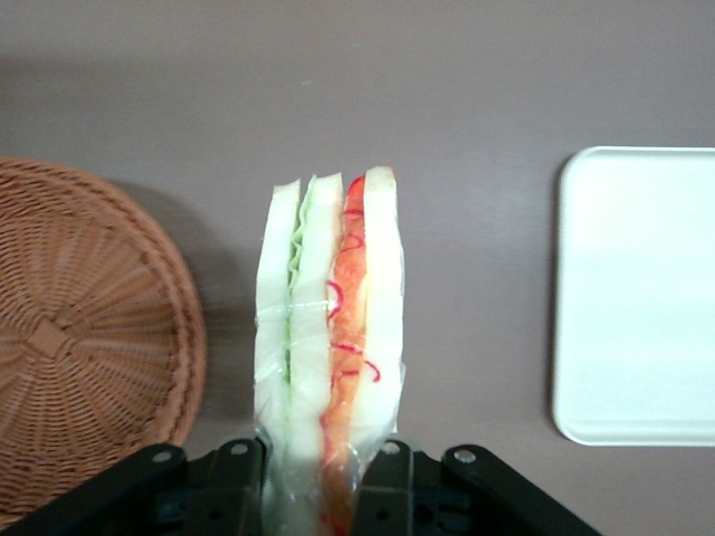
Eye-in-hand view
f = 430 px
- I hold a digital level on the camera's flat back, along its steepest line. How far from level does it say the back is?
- about 2 degrees
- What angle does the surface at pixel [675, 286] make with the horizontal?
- about 1 degree
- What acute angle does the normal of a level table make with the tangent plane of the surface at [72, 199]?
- about 29 degrees
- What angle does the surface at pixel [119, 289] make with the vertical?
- about 87 degrees
